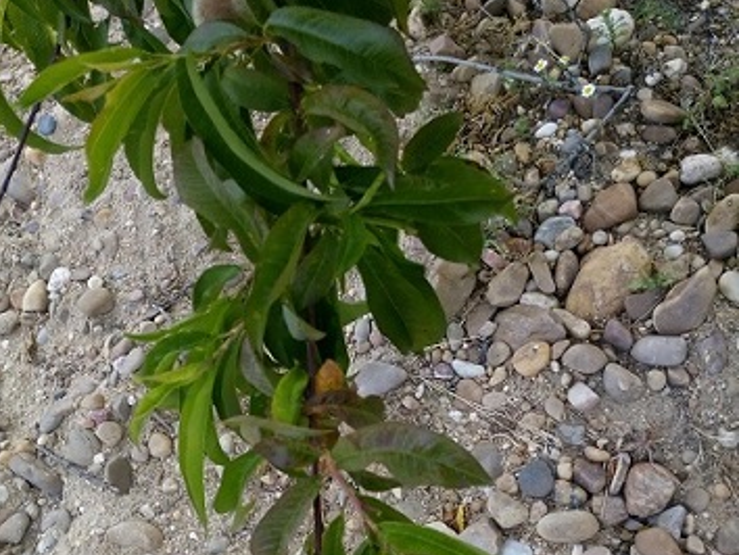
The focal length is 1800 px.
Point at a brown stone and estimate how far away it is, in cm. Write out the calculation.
Location: (608, 280)
Endpoints: (575, 314), (641, 247)
Span in the image = √((641 - 575)² + (314 - 247)²) = 94 px
Actual span ≈ 8.6 cm
Distance from the camera = focal length × actual span / span in the image = 1800 × 8.6 / 94 = 164.7 cm
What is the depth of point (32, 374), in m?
1.88
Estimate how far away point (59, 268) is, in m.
1.92
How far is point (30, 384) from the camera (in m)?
1.87
